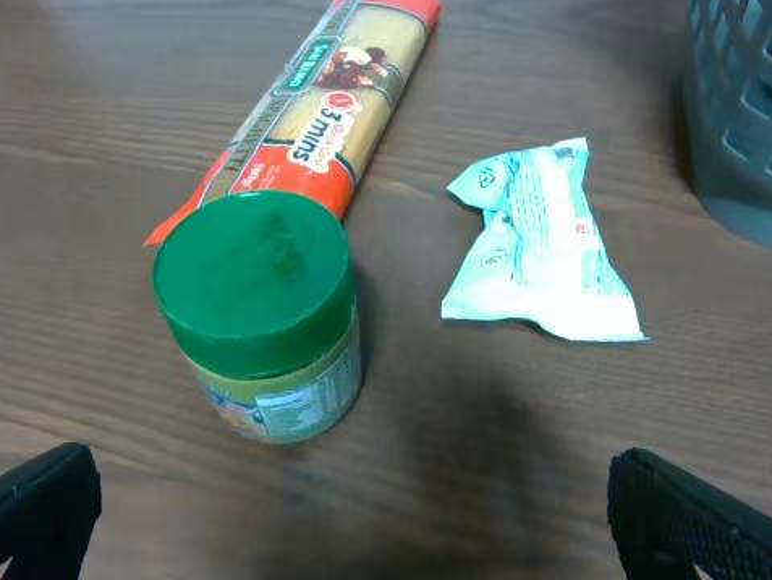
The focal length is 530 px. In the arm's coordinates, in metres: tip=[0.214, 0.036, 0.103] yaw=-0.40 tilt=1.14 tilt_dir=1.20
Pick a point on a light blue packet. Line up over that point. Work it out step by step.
Light blue packet: at (542, 240)
Going straight down, the gripper lands: below the picture
Gap right in the picture ~ 0.079 m
Gap up in the picture ~ 0.126 m
Picture right, in the arm's axes = (cos(yaw), sin(yaw)) = (cos(-0.40), sin(-0.40)) = (0.921, -0.389)
Picture up, in the arm's axes = (-sin(yaw), cos(yaw)) = (0.389, 0.921)
Move = gap right * picture right + gap up * picture up = 0.079 * (0.921, -0.389) + 0.126 * (0.389, 0.921) = (0.122, 0.085) m
New position = tip + move = (0.214, 0.036) + (0.122, 0.085) = (0.336, 0.121) m
Distance to move = sqrt(0.122**2 + 0.085**2) = 0.149 m
Already lined up (within 0.02 m)? 0.149 >= 0.02, so no
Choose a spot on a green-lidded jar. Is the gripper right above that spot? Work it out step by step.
Green-lidded jar: at (258, 313)
Going straight down, the gripper lands: below the picture
Gap right in the picture ~ -0.029 m
Gap up in the picture ~ 0.061 m
Picture right, in the arm's axes = (cos(yaw), sin(yaw)) = (cos(-0.40), sin(-0.40)) = (0.921, -0.389)
Picture up, in the arm's axes = (-sin(yaw), cos(yaw)) = (0.389, 0.921)
Move = gap right * picture right + gap up * picture up = -0.029 * (0.921, -0.389) + 0.061 * (0.389, 0.921) = (-0.003, 0.067) m
New position = tip + move = (0.214, 0.036) + (-0.003, 0.067) = (0.211, 0.103) m
Distance to move = sqrt((-0.003)**2 + 0.067**2) = 0.067 m
Lined up (within 0.02 m)? 0.067 >= 0.02, so no
